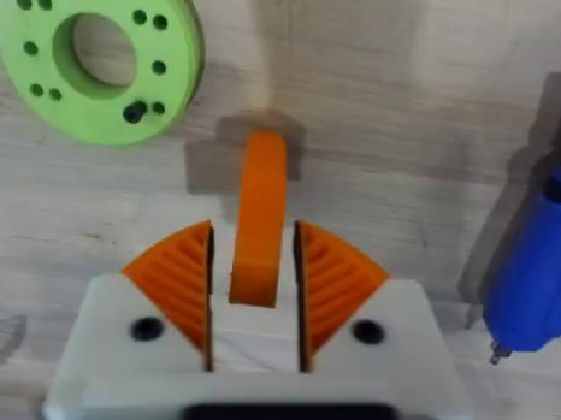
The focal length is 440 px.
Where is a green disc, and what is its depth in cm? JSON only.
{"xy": [104, 113], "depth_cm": 21.0}
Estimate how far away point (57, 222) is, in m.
0.27
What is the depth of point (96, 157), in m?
0.24
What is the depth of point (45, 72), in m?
0.20
